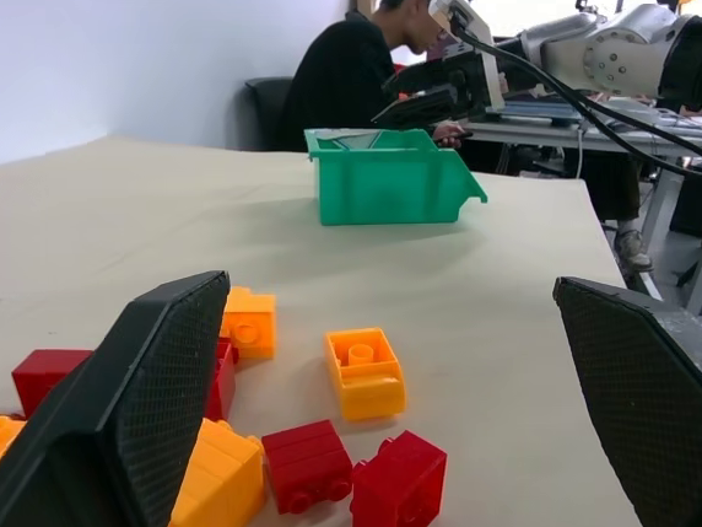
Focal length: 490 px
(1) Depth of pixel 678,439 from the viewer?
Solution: 0.065 meters
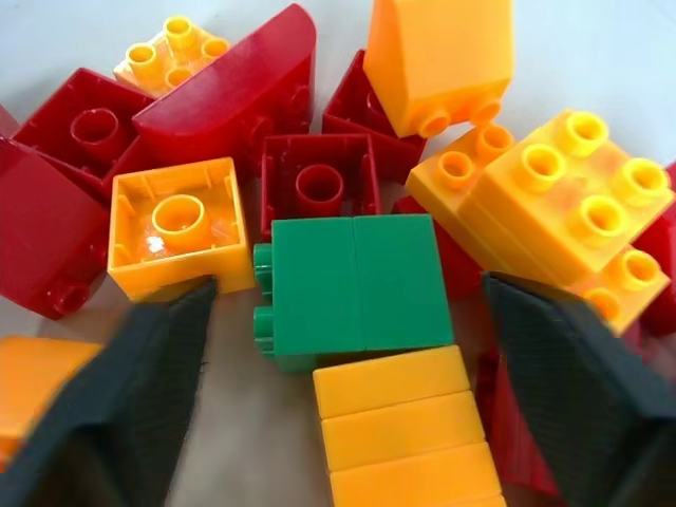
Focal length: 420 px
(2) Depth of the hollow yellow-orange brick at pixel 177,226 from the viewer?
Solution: 0.110 meters
